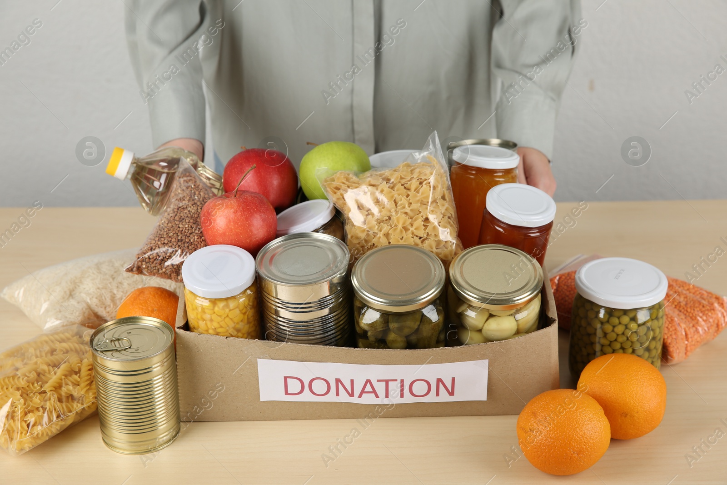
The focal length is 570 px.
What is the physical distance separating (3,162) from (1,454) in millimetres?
1631

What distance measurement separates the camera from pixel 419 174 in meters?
0.79

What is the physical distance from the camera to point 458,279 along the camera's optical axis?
2.24 ft

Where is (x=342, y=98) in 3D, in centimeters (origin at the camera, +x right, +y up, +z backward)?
(-4, 30, -119)

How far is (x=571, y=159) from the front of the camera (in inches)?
80.7

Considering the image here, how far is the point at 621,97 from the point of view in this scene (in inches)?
77.0

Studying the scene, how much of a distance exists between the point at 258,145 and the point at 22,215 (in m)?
0.52

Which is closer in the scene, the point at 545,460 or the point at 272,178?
the point at 545,460

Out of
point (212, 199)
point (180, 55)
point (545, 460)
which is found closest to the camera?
point (545, 460)

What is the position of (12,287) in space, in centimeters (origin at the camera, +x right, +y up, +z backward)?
(-57, -7, -92)

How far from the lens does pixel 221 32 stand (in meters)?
1.19

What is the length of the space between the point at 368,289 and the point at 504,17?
0.75 meters

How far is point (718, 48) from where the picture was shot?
1.86 m

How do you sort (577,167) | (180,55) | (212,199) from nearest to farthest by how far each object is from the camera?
(212,199) → (180,55) → (577,167)

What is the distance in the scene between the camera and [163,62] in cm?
107

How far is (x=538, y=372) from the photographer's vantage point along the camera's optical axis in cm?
71

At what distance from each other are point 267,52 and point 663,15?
4.48 ft

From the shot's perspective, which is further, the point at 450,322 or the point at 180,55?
the point at 180,55

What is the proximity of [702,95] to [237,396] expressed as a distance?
1.92 m

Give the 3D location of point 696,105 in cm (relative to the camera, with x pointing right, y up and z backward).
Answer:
(115, 47, -197)

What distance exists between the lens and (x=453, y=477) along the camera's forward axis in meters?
0.65

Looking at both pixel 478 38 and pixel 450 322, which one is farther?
pixel 478 38

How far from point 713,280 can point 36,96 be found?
199 centimetres
